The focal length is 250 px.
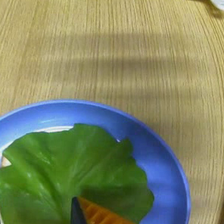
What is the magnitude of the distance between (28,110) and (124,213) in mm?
130

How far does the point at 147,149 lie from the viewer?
0.20 meters

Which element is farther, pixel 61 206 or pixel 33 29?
pixel 33 29

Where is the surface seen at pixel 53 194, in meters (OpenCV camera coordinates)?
(-0.040, 0.072, 0.175)

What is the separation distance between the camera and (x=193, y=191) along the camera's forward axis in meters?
0.21

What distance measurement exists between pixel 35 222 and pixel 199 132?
0.572ft

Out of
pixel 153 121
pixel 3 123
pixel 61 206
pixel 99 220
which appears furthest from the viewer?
pixel 153 121

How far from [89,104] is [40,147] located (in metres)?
0.06

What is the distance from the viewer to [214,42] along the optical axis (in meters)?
0.28

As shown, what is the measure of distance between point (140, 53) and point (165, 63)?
0.03m

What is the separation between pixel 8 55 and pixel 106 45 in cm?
11.9

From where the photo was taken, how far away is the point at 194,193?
0.21 m

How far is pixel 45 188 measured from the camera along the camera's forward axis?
17.4 cm

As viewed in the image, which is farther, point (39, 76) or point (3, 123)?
point (39, 76)

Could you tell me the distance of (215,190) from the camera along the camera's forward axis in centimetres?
21.5

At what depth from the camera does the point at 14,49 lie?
0.28 metres

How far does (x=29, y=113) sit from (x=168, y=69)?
0.15 metres

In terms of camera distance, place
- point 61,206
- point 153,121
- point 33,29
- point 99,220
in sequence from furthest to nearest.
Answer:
point 33,29 → point 153,121 → point 61,206 → point 99,220

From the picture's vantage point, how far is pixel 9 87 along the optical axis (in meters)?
0.26

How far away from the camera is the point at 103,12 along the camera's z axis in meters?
0.29

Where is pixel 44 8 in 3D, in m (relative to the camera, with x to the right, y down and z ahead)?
(-0.083, -0.160, 0.299)

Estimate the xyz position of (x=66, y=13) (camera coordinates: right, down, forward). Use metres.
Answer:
(-0.052, -0.146, 0.294)
